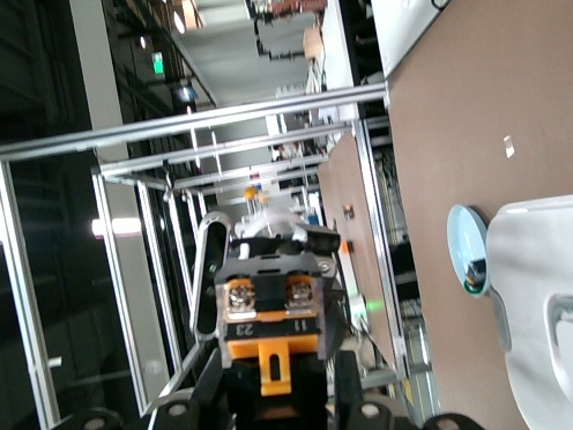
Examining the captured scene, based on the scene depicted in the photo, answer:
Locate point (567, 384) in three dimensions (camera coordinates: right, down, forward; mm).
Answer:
(224, 135, 340)

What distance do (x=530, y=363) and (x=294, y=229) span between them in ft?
0.955

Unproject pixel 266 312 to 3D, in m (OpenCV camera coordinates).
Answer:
(-0.006, 0.028, 0.130)

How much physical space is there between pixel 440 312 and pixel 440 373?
0.786 ft

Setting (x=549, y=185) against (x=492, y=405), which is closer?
(x=549, y=185)

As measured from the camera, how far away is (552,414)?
1.208 ft

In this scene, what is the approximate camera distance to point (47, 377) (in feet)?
4.485

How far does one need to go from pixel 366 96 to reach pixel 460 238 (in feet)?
2.013

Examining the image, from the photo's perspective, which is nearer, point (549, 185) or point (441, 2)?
point (549, 185)

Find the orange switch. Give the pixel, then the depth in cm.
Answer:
(276, 341), 12.8 cm

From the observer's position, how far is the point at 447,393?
1.267m

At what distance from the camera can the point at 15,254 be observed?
4.377ft

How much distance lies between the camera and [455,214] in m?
0.900

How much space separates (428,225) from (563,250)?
876mm

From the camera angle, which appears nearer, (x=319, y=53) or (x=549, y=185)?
(x=549, y=185)

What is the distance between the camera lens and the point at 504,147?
69.2 centimetres

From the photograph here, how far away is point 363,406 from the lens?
0.383 ft

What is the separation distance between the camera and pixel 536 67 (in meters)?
0.569
